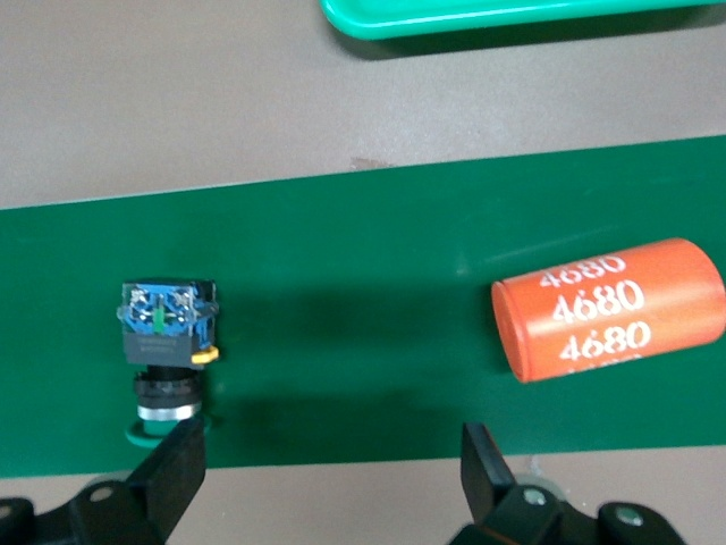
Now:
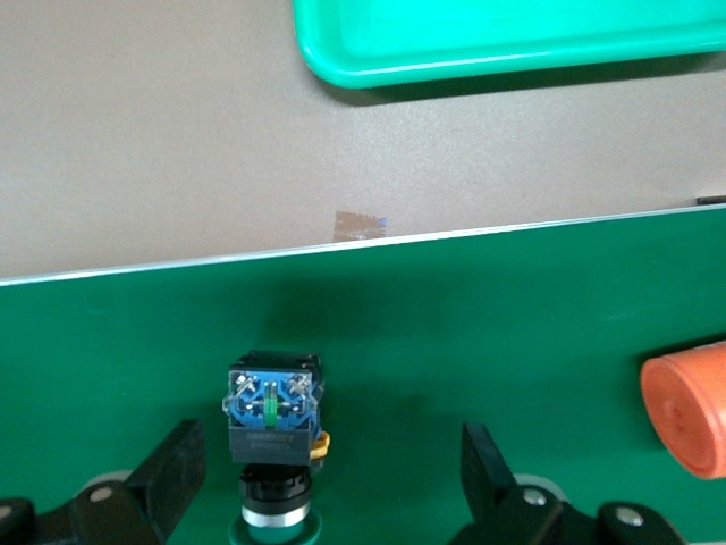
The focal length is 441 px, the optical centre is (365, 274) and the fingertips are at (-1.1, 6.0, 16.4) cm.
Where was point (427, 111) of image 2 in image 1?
[435, 65]
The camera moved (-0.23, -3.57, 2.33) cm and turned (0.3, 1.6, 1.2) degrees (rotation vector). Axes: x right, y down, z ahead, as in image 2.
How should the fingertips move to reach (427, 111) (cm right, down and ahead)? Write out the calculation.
In image 1: (435, 65)
Lens distortion: small
Corrected for the turn = (435, 65) rotated by (-0.3, -1.6, -1.2) degrees = (418, 67)
Shift in y = 67 - 111 = -44 px
Pixels from centre = 67 - 274 = -207 px
Depth = (focal length * move down - pixels from centre * move ahead) / shift = (441 * (-3.57) - (-207) * 2.33) / (-44) = (-1574.37 - (-482.31)) / (-44) = -1092.06 / (-44) = 24.8 cm
Right of the camera = (x - centre x) * depth / focal length = (427 - 365) * 24.8 / 441 = 3.5 cm
Down from the camera = (y - centre y) * depth / focal length = (111 - 274) * 24.8 / 441 = -9.2 cm
From the fingertips = (right, down, depth) - fingertips = (3.5, -9.2, 24.8) - (-1.1, 6.0, 16.4) = (4.6, -15.2, 8.4) cm
If I closed now, would that point be between the fingertips? no
